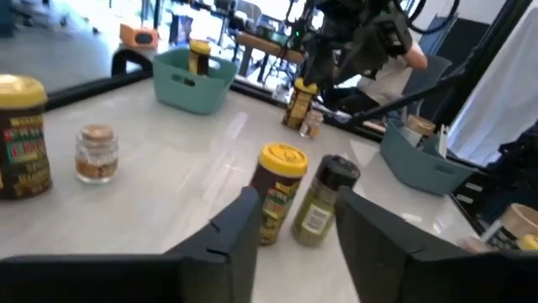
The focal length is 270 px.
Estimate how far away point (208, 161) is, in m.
0.38
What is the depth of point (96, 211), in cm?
25.2
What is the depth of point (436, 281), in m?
0.05
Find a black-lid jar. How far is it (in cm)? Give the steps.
Position in the image: (324, 201)
Edge pixels: (302, 244), (345, 158)
Apparent span = sqrt((345 - 302)^2 + (244 - 158)^2) = 96 px
Actual span ≈ 10.7 cm
Distance = focal length * actual span / apparent span = 270 * 10.7 / 96 = 30.1 cm
